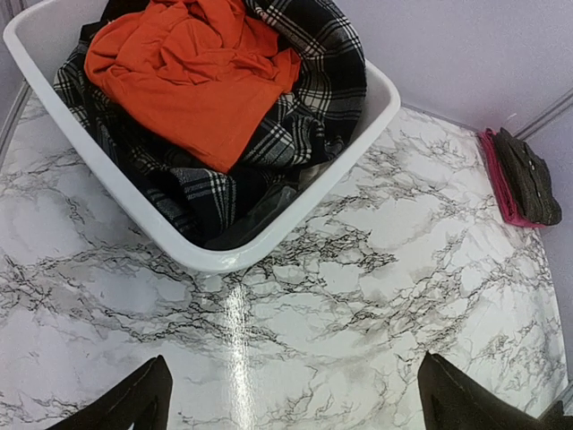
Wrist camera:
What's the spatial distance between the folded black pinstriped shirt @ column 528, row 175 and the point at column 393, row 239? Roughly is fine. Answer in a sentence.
The distance is about 458 mm.

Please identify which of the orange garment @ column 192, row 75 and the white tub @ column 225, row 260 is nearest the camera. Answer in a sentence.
The white tub is the nearer one.

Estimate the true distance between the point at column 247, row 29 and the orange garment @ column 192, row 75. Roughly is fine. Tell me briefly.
About 126 mm, straight-line.

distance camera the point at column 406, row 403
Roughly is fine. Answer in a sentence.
The point at column 406, row 403 sits about 330 mm away.

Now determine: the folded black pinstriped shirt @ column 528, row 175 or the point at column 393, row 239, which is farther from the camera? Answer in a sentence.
The folded black pinstriped shirt @ column 528, row 175 sits farther back.

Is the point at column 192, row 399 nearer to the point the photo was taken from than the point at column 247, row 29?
yes

